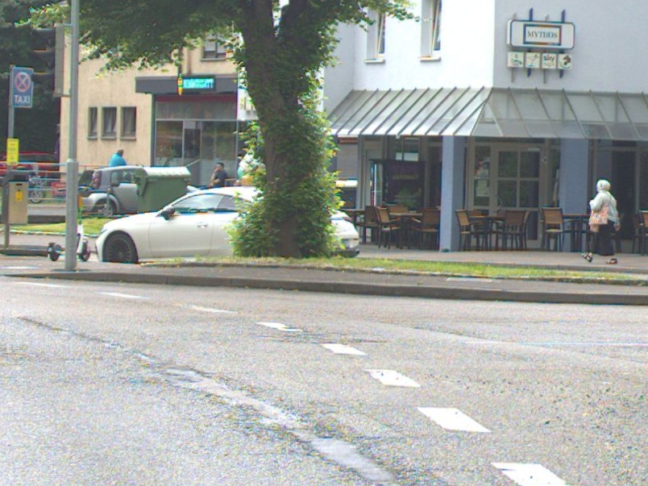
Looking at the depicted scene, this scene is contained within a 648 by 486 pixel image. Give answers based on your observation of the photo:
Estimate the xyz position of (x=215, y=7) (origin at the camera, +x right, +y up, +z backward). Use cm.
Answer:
(-150, 324, -3837)

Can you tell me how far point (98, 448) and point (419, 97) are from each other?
4601cm

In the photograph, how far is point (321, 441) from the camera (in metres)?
14.9

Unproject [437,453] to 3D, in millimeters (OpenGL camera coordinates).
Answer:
(581, -1076, -14224)

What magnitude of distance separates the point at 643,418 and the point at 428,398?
1.60m

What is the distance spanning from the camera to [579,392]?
1855 centimetres

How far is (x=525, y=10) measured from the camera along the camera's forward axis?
185 ft

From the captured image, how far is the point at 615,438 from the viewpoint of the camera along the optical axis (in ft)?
50.6

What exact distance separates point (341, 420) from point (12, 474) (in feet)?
11.0

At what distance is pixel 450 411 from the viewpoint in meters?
16.7

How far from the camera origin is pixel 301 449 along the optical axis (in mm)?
14333

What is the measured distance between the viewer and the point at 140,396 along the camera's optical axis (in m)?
17.4

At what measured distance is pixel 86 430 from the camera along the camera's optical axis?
15242mm

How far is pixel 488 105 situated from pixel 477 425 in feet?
134

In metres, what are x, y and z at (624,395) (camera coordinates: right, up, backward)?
(2.00, -1.01, -18.35)

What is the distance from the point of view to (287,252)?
38.8 meters

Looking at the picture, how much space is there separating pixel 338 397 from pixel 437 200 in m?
45.9
